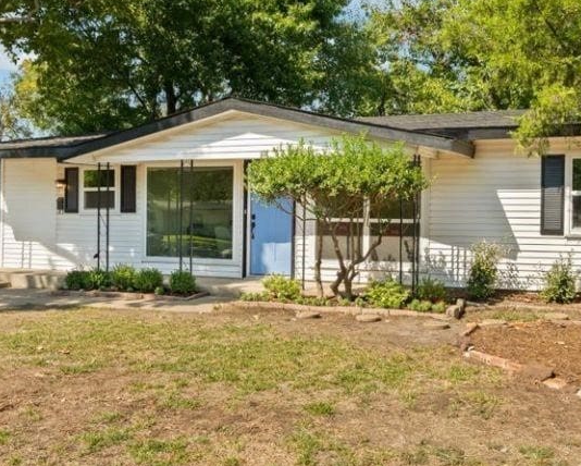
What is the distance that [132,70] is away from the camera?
72.3 ft

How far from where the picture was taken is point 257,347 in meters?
7.34

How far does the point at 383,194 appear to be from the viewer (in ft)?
30.1

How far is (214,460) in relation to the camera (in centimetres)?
415

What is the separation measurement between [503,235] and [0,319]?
755 centimetres

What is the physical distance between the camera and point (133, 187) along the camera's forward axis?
46.7 ft

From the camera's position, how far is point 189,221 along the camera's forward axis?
44.6 feet

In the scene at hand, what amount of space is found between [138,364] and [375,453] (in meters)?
3.18

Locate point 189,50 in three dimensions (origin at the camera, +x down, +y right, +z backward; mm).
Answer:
(-5435, -2941, -20825)

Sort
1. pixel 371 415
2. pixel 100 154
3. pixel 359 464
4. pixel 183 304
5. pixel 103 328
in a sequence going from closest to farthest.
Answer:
pixel 359 464, pixel 371 415, pixel 103 328, pixel 183 304, pixel 100 154

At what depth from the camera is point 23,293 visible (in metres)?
12.8

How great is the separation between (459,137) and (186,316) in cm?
513

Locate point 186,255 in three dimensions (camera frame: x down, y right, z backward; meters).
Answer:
(0.43, -2.00, -13.86)

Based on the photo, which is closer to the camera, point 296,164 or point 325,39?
point 296,164

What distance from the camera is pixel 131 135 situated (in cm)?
1278

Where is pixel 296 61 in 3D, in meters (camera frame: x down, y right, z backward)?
(-5.20, 0.21, -20.77)

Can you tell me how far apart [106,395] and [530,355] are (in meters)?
3.99

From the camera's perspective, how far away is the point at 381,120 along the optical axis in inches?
574

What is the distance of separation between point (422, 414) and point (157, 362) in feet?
9.37

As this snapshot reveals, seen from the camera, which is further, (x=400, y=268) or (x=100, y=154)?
(x=100, y=154)

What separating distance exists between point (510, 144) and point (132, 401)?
7798 mm

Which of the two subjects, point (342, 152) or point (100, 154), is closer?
point (342, 152)

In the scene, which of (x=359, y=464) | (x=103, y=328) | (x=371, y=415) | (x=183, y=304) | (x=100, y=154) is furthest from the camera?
(x=100, y=154)
